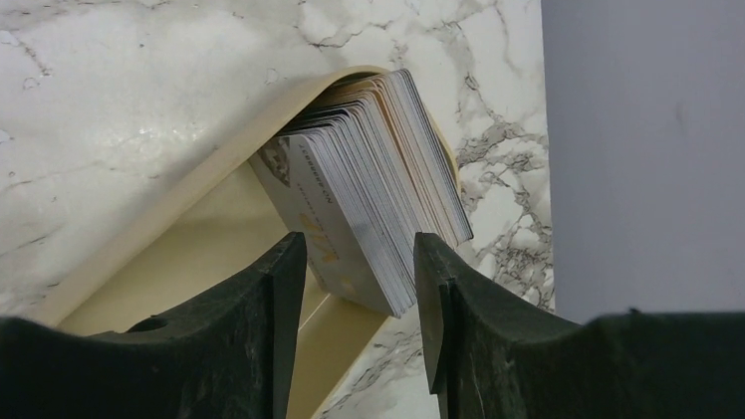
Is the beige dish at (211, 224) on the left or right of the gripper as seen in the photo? left
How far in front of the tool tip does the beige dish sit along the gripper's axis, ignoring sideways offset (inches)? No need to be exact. 1 inch
